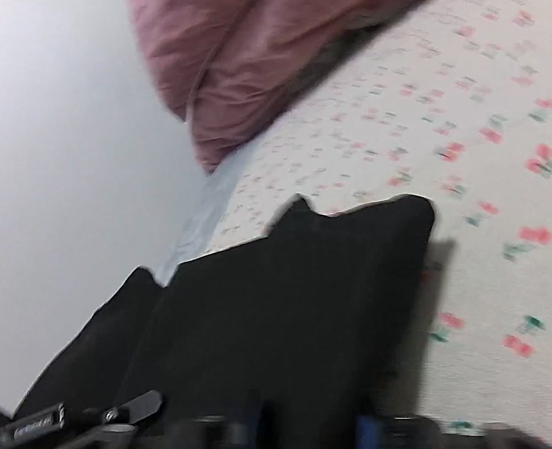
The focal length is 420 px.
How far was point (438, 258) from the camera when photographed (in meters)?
0.19

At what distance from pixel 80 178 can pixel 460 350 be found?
1221 mm

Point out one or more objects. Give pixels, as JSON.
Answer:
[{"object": "black pants", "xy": [301, 307]}]

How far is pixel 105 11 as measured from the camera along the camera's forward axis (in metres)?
1.29

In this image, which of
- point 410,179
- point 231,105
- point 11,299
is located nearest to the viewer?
point 410,179

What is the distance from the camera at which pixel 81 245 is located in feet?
3.70

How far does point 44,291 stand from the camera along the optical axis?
105.9cm

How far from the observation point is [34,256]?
3.500ft

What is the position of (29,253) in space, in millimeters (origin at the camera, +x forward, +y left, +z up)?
(1062, 704, -55)

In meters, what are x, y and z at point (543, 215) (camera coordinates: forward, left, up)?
(0.151, -0.110, 0.008)

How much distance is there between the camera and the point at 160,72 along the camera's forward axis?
0.70 m

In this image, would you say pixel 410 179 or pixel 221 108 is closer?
pixel 410 179

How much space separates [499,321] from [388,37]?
480mm

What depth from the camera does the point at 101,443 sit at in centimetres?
7.6

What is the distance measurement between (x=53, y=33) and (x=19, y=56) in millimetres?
139

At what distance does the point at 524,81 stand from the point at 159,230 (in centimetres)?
111.8

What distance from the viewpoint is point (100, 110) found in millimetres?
1223

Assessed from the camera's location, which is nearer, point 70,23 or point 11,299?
point 11,299
